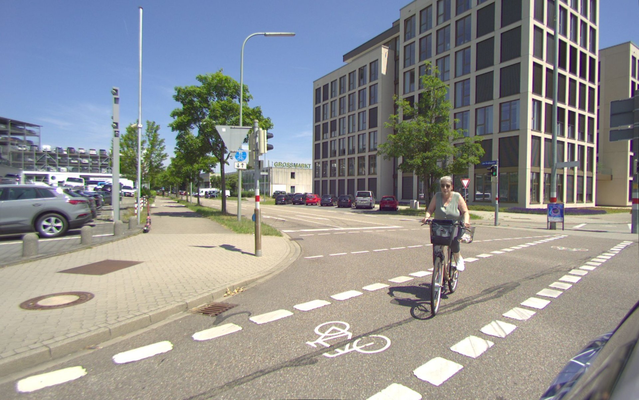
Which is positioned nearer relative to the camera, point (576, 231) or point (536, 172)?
point (576, 231)

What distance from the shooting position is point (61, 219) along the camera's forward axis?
1026cm

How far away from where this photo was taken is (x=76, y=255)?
23.8ft

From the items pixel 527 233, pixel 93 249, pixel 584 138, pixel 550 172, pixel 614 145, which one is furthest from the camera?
pixel 614 145

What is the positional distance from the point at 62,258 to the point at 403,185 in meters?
43.0

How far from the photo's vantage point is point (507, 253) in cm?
853

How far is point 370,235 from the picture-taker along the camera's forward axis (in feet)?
40.9

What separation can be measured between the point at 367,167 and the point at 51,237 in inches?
1789

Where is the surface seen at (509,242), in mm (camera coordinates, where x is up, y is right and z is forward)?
(-1443, 6303, 10731)

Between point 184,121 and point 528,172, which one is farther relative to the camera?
point 528,172

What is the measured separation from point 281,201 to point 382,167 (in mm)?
15936

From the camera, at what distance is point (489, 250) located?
8.91 meters

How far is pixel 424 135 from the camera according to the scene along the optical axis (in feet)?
92.7

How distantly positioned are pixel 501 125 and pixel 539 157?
189 inches

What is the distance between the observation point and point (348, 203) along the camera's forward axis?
37786mm

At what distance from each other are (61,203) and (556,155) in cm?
4176

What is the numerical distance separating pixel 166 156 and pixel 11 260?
21.8 meters

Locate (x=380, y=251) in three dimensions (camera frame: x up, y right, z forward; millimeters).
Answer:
(-1435, 1777, 8950)

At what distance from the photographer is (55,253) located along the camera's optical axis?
7188 millimetres

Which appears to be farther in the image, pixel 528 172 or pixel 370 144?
pixel 370 144

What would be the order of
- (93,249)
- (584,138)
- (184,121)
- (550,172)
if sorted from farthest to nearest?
(584,138) > (550,172) > (184,121) > (93,249)

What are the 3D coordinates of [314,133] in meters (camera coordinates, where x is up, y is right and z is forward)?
(12.02, -0.11, 65.69)

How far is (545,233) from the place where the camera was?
1365 centimetres
